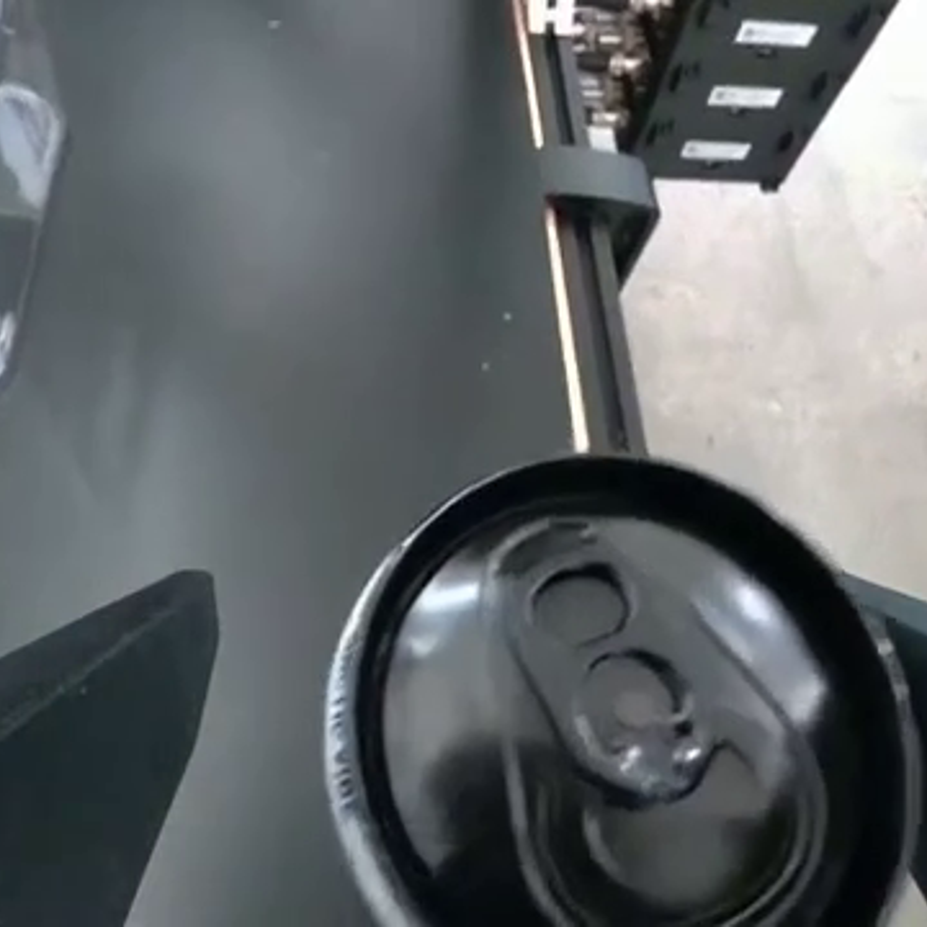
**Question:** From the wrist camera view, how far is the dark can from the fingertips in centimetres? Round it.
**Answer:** I'd put it at 4 centimeters.

